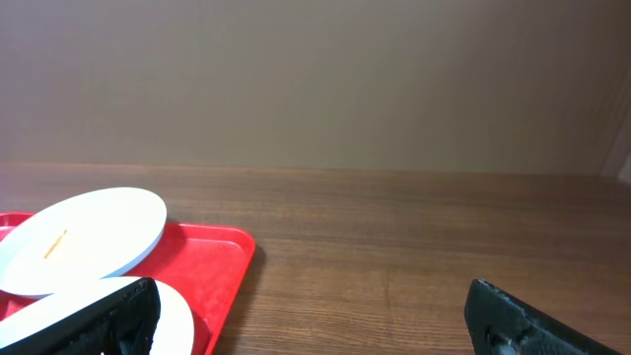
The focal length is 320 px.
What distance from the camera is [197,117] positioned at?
0.607 metres

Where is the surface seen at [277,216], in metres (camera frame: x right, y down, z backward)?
(-0.052, 0.060, -0.475)

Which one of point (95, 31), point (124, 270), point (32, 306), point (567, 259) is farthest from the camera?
point (95, 31)

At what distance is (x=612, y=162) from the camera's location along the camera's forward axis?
588 mm

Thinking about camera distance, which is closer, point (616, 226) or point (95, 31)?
point (616, 226)

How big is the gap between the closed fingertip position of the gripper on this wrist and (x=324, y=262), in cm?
29.7

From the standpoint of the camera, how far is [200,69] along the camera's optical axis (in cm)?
56.6

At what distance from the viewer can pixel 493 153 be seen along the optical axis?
597 millimetres

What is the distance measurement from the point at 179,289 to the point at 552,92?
644 millimetres

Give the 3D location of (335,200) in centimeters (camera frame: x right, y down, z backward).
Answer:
(3.7, 4.0, -51.9)

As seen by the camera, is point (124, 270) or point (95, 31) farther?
point (95, 31)

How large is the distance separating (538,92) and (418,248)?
370 millimetres

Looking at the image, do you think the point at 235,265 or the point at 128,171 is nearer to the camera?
the point at 235,265

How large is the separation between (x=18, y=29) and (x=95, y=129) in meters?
0.199

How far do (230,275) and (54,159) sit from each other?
1.869ft

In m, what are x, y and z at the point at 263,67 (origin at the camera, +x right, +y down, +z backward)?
(-0.085, -0.189, -0.556)

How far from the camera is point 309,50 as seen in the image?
539mm

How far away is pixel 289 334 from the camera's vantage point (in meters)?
0.293

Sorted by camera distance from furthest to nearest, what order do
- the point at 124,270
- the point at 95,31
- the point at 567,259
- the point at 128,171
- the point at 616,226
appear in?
1. the point at 128,171
2. the point at 95,31
3. the point at 616,226
4. the point at 567,259
5. the point at 124,270

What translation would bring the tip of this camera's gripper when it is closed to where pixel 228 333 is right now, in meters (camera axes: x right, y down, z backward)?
(-0.078, 0.111, -0.199)

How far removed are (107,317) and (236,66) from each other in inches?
21.38

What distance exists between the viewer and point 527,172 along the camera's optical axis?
0.611 m

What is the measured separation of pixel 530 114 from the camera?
0.560 meters

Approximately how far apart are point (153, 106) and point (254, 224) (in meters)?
0.331

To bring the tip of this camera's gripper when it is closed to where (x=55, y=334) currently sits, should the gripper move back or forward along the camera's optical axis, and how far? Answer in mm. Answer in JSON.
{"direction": "back", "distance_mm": 34}

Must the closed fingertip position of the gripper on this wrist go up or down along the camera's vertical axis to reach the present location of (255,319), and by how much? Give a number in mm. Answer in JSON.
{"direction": "down", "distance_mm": 103}

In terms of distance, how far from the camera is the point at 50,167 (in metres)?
0.649
